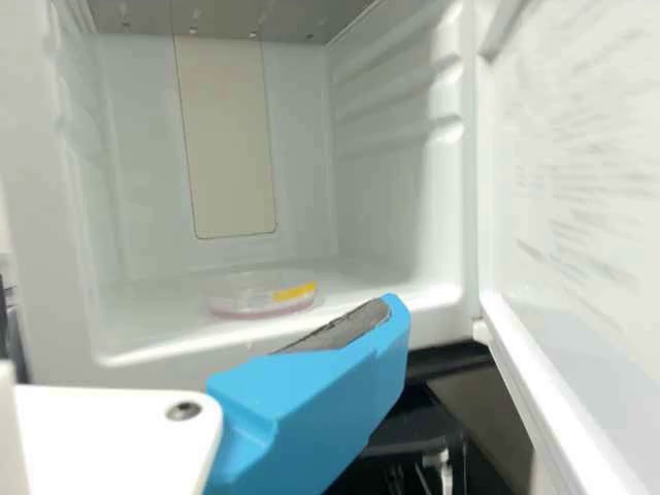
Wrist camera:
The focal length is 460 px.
Question: Checking: how far is point [134, 47] from my camera right now? Report lengths in cm. Number only.
Answer: 52.7

Question: How far is point [464, 329] from me, looking through this camera? Report lengths in cm. Number only.
Answer: 36.5

Question: Tell me how far into the scene point [278, 248] sits, measured from the camera. Report lengths in cm. Number only.
Answer: 59.3

Question: How much distance lies between point [464, 329] and point [66, 165], point to point? Report lengths in cm. Number only.
Answer: 29.7

